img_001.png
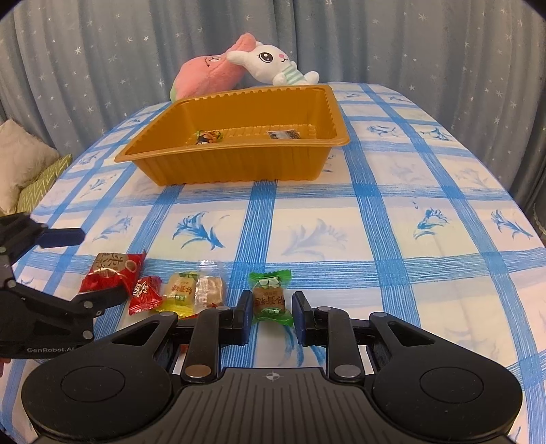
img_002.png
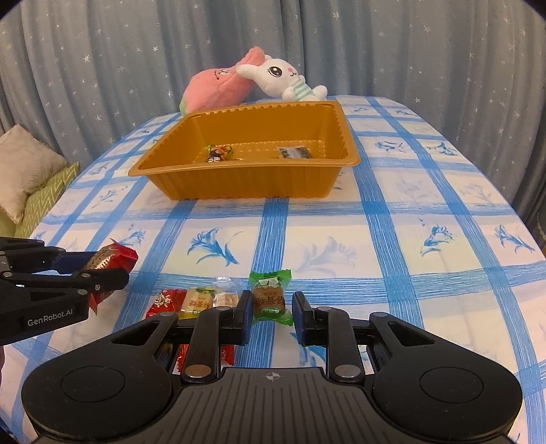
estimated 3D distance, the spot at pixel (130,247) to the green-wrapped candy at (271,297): 8 inches.
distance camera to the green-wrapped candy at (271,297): 6 inches.
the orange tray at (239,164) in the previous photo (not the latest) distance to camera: 11 inches.
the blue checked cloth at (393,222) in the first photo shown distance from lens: 9 inches.
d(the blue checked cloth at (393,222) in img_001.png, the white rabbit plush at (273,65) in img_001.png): 16 inches.
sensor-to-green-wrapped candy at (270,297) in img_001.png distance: 6 inches.
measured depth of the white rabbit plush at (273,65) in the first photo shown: 17 inches.
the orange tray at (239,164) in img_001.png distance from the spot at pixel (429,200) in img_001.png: 8 inches.
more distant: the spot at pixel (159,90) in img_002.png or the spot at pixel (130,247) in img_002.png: The spot at pixel (159,90) in img_002.png.
